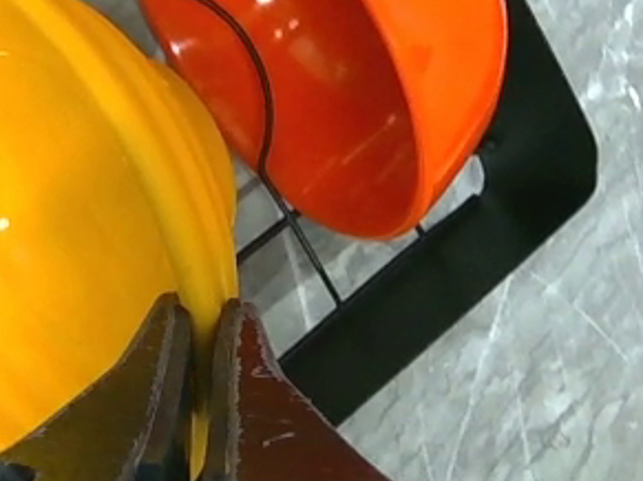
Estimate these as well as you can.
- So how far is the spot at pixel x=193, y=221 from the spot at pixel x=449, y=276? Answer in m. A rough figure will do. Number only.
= 0.13
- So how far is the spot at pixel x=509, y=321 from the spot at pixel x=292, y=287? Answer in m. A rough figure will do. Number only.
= 0.09
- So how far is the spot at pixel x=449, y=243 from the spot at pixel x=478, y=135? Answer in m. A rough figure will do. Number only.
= 0.07
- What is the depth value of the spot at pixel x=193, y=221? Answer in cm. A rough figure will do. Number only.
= 13
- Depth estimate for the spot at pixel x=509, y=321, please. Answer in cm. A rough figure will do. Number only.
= 32
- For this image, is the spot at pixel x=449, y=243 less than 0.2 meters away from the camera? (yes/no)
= no
